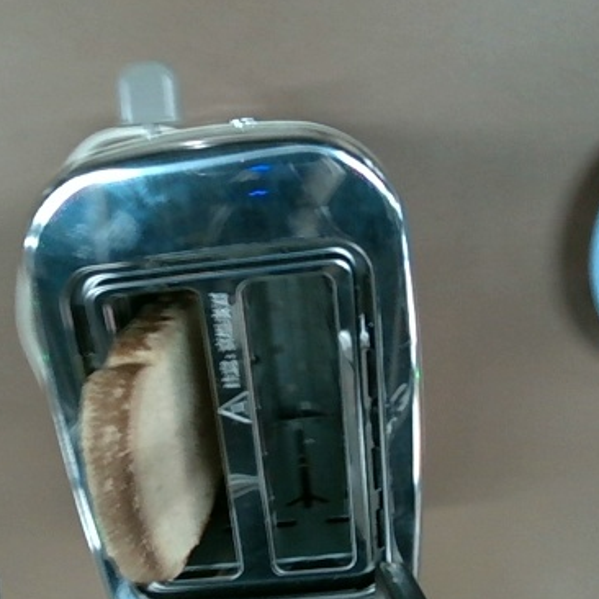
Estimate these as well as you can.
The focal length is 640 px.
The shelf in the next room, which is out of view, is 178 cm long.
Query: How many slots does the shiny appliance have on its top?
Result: Two slots.
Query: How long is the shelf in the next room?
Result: 178 cm.
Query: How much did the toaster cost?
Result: I can't tell the toaster's price from the photo.
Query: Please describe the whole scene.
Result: A shiny metal toaster is seen from above on a plain brownish surface. A piece of bread with a brown crust leans in its left slot, while the right slot has no bread in it. Part of a light blue object shows at the right edge of the photo.
Query: Is the gripper pointing at the tilted toast slice seen at (153, 445) tightly enough, meaning within 0.045 metres?
Result: Yes
